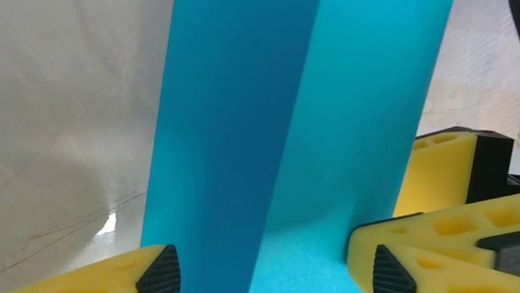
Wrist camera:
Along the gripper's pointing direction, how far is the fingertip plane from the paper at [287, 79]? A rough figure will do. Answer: Along where the gripper points, the separation between its tips and the paper at [287, 79] is 0.01m.
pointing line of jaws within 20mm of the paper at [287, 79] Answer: No.
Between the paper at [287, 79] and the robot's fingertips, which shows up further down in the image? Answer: In the image, the robot's fingertips appear further down.
